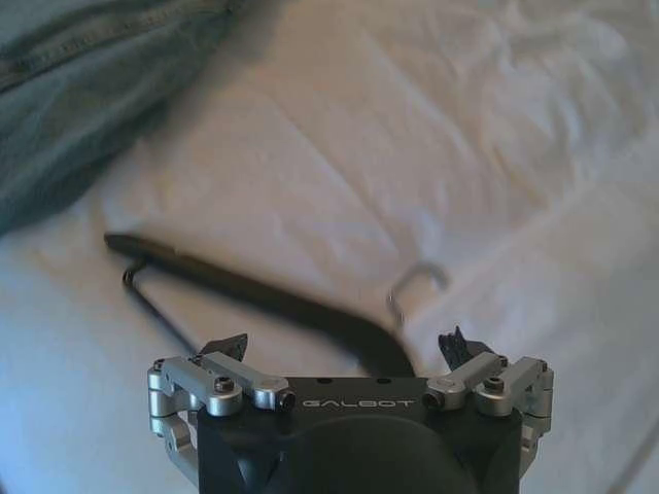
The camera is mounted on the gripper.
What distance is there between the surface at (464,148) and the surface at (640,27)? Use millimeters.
The distance is about 556 mm.
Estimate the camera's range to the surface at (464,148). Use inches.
The camera is 18.3 in from the surface at (464,148).
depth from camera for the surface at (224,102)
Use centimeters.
Depth: 40.7 cm.
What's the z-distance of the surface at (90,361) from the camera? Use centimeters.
Roughly 29.3 cm from the viewpoint.
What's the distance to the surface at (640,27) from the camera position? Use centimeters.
It's 71.9 cm away.
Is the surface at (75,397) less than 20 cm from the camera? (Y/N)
N
